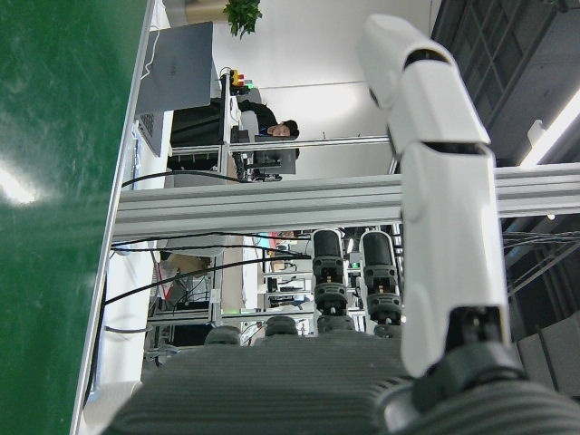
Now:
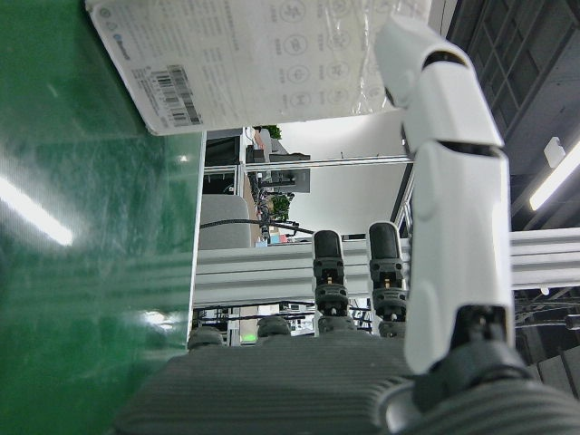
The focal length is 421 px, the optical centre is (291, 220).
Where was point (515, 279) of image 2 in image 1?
hidden
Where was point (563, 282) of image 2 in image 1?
hidden
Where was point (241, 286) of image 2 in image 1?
[177, 221]
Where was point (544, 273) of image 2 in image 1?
hidden
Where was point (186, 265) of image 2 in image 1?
[105, 180]
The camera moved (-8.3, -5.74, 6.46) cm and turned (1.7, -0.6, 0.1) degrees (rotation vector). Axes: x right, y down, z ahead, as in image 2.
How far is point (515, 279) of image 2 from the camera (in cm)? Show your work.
In image 1: hidden, so can't triangulate
Depth by eye ≈ 47.1 cm
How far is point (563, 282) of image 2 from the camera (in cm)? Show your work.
In image 1: hidden, so can't triangulate
Depth by eye ≈ 47.5 cm
